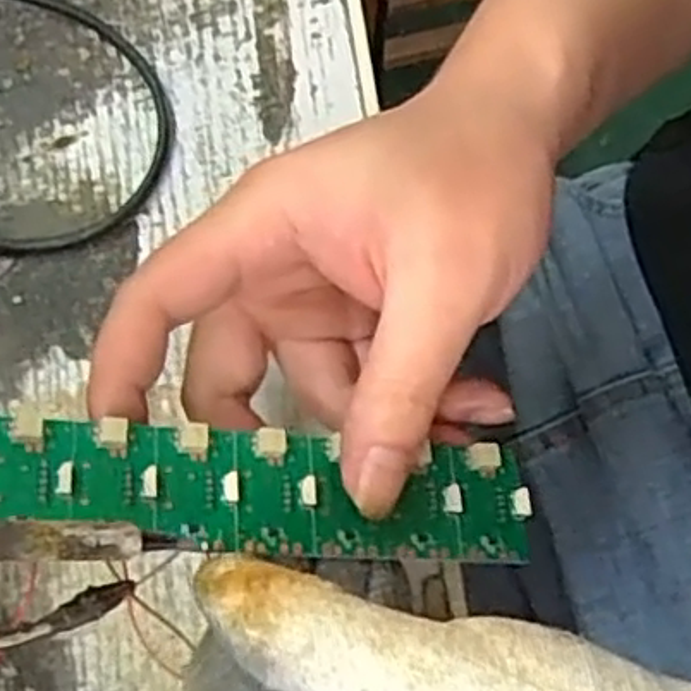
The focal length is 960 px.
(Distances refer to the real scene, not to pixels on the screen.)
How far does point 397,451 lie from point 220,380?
53mm

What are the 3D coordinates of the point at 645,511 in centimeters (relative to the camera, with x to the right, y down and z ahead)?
(12.0, 6.7, 40.2)

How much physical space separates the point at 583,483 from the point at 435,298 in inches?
8.52

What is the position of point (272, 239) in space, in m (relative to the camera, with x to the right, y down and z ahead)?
(-0.019, -0.026, 0.238)

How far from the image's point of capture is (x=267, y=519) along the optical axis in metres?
0.23

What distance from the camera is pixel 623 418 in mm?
405

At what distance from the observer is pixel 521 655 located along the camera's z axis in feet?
0.64

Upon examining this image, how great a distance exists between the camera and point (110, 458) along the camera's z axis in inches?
8.97

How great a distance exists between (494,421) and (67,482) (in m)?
0.12

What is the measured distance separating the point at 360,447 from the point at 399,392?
1.7 centimetres

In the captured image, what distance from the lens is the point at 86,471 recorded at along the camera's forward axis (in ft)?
0.74

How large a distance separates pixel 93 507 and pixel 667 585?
0.27 meters

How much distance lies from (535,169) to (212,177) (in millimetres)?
121

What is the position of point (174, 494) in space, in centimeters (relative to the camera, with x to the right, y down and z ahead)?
(-4.2, 3.6, 23.0)

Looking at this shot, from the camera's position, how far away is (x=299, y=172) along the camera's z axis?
0.24 metres

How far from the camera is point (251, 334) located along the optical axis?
0.26m

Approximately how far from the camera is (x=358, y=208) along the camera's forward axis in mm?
237

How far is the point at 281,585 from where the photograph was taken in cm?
20.1
